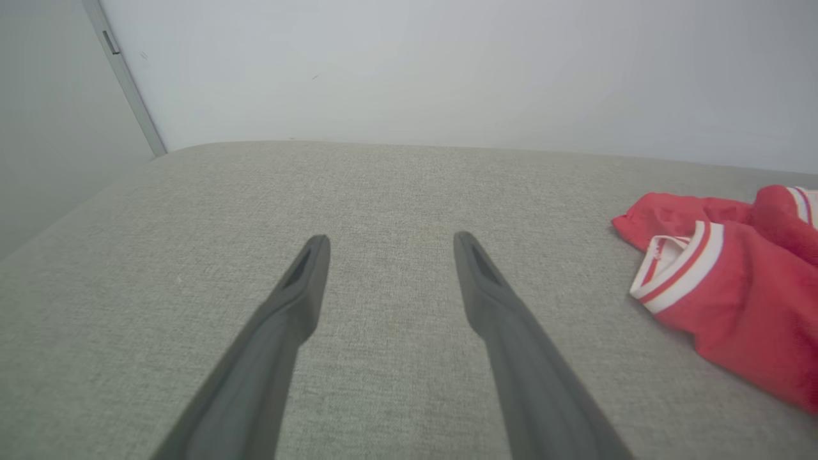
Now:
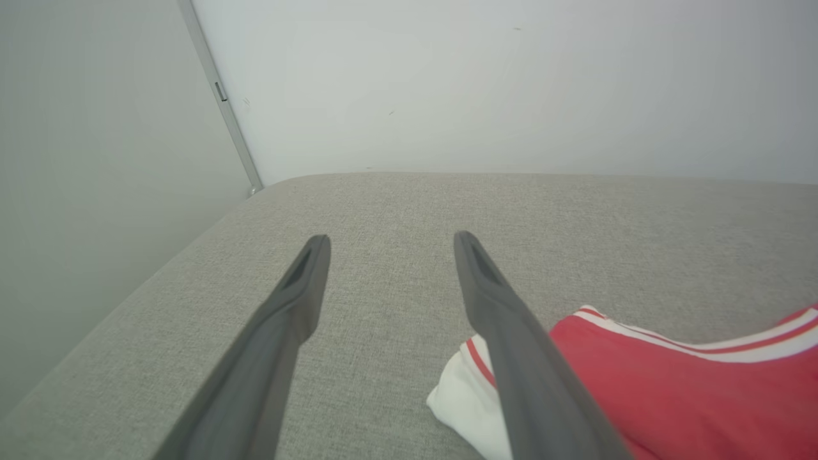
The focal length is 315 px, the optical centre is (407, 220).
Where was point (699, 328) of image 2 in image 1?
[595, 293]
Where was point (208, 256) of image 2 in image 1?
[76, 231]
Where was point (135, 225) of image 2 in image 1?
[0, 198]
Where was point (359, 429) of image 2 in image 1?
hidden
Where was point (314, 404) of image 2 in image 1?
[178, 396]
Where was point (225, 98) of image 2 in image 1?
[117, 51]
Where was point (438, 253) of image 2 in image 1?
[345, 224]
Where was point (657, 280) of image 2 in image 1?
[560, 248]
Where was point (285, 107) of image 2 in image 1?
[192, 63]
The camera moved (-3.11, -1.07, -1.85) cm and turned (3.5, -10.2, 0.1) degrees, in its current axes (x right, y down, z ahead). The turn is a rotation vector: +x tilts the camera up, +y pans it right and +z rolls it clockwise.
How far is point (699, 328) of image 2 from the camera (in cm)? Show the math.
In image 1: (595, 293)
Lens distortion: too large to triangulate
Estimated depth ≈ 19.0 cm
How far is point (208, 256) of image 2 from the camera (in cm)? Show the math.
In image 1: (76, 231)
Lens distortion: too large to triangulate
Estimated depth ≈ 32.9 cm
